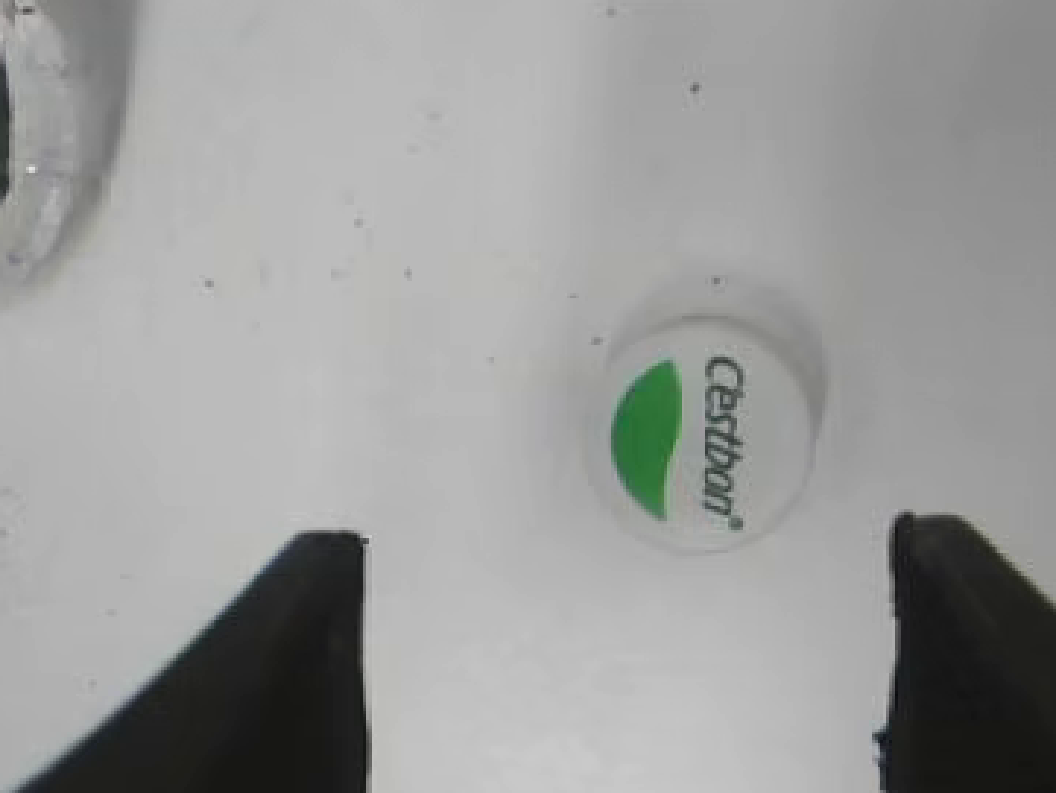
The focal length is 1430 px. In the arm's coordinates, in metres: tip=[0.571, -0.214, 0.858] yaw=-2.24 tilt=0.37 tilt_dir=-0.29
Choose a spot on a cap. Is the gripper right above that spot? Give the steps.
Cap: at (709, 437)
Where the gripper would land: (692, 493)
Error right in the image ≈ 0.002 m
Error up in the image ≈ 0.007 m
Image right, in the arm's axes = (cos(yaw), sin(yaw)) = (cos(-2.24), sin(-2.24)) = (-0.620, -0.784)
Image up, in the arm's axes = (-sin(yaw), cos(yaw)) = (0.784, -0.620)
Move = error right * image right + error up * image up = 0.002 * (-0.620, -0.784) + 0.007 * (0.784, -0.620) = (0.004, -0.006) m
New position = tip + move = (0.571, -0.214) + (0.004, -0.006) = (0.575, -0.220) m
Length of the move = sqrt(0.004^2 + (-0.006)^2) = 0.007 m
Lined up (within 0.02 m)? 0.007 < 0.02, so yes
